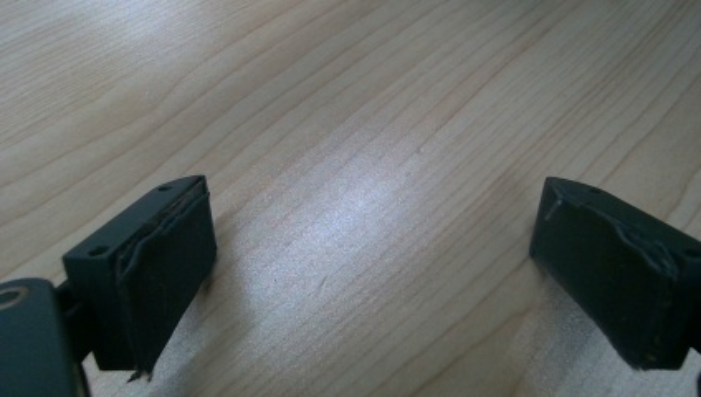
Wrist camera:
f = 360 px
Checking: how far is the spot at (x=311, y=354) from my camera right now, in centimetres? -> 9 centimetres
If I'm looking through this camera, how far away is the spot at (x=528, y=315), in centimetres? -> 9 centimetres
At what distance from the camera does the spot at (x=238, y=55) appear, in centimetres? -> 13 centimetres
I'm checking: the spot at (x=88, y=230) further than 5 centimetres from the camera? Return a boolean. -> true
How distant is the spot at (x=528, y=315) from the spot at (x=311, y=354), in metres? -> 0.06 metres
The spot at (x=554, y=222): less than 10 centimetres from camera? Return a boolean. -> true
